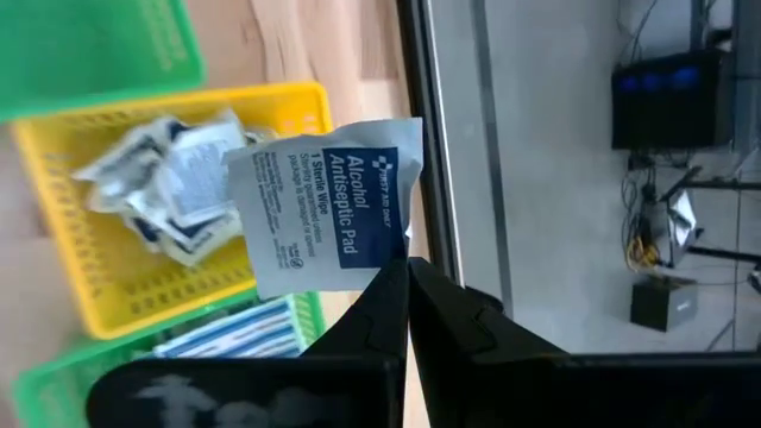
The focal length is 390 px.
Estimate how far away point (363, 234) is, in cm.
11.0
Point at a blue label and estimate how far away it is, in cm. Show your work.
Location: (363, 168)
Endpoints: (360, 148), (369, 267)
Apparent size = √((369 - 360)² + (267 - 148)²) = 119 px
Physical size ≈ 3.4 cm
Depth = focal length · physical size / apparent size = 390 · 3.4 / 119 = 11.1 cm
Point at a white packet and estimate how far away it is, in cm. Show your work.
Location: (321, 186)
Endpoints: (241, 221), (410, 199)
Apparent size = √((410 - 241)² + (221 - 199)²) = 170 px
Physical size ≈ 4.8 cm
Depth = focal length · physical size / apparent size = 390 · 4.8 / 170 = 11.0 cm
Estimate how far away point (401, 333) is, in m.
0.066
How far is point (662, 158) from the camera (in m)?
2.735
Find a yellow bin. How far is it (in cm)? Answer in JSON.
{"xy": [136, 289], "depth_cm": 23.0}
